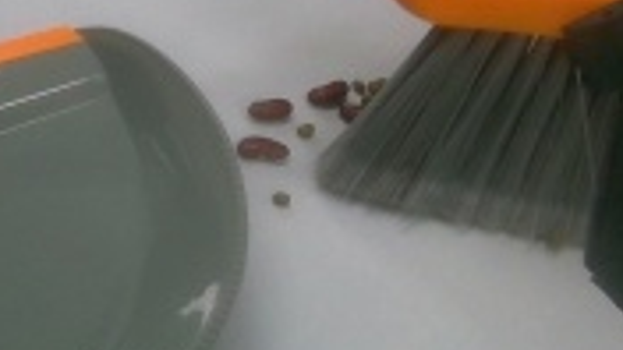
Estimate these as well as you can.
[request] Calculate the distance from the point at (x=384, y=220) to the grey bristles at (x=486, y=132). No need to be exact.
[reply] 5 centimetres
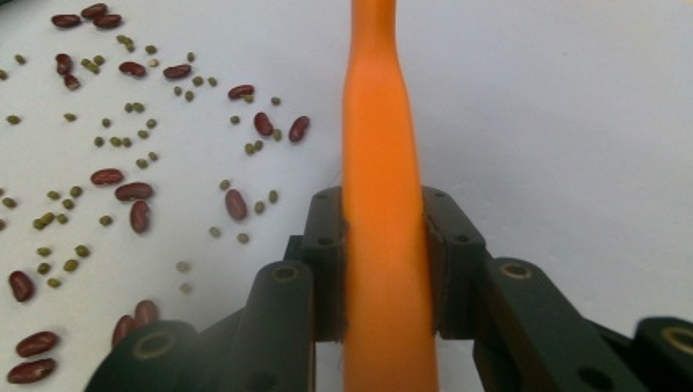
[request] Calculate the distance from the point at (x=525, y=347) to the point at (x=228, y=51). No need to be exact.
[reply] 22 centimetres
